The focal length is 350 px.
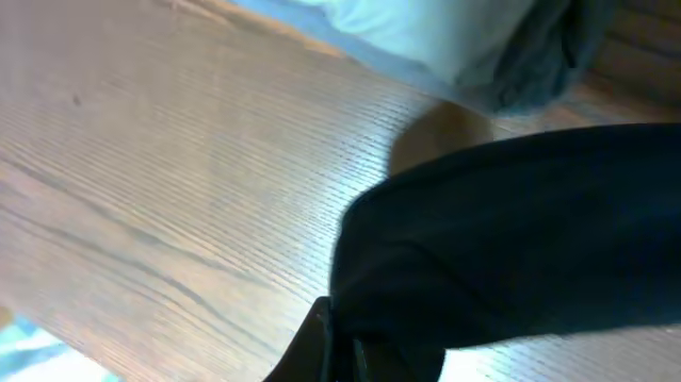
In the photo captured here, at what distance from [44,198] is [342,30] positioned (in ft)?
1.228

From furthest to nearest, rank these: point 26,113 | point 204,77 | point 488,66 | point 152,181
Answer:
1. point 26,113
2. point 152,181
3. point 204,77
4. point 488,66

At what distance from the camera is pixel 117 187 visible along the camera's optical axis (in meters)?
0.302

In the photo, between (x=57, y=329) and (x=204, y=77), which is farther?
(x=57, y=329)

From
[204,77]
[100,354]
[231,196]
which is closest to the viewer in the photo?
[204,77]

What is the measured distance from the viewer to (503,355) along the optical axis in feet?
0.724

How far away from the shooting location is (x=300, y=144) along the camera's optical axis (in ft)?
0.723

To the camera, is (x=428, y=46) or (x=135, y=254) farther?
(x=135, y=254)

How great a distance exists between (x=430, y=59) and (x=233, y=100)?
5.63 inches

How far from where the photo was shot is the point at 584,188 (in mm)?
137

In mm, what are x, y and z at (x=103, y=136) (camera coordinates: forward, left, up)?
(285, 196, 45)

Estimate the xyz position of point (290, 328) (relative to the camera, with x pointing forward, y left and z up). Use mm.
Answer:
(285, 41, -113)

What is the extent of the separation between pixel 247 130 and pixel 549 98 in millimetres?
173

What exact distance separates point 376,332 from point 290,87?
17.0cm

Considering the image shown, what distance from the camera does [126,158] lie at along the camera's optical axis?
0.284 m

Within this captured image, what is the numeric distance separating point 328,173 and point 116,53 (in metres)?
0.180

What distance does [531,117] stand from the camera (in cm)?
16.7

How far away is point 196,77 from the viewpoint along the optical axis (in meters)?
0.231

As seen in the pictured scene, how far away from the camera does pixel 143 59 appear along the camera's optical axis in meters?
0.242

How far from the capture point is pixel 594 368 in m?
0.201

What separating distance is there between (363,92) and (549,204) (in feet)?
0.357

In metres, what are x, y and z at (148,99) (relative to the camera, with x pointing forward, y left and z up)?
(0.253, 0.141, 0.067)

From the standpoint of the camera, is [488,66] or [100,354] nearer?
[488,66]
